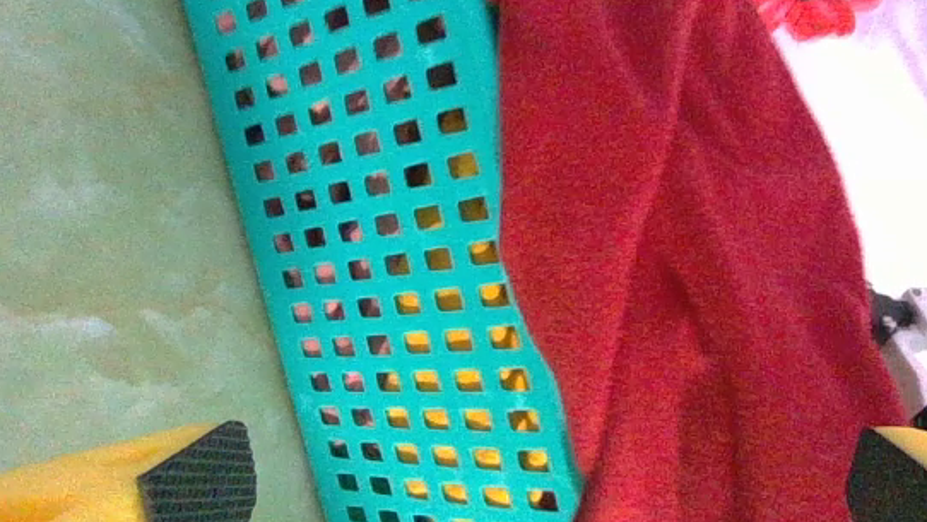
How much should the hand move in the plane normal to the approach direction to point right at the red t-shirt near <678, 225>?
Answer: Right 26 millimetres / up 3 millimetres
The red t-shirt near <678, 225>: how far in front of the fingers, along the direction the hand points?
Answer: 48 millimetres
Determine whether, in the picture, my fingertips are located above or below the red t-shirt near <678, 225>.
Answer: Below
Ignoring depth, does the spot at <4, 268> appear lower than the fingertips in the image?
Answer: No
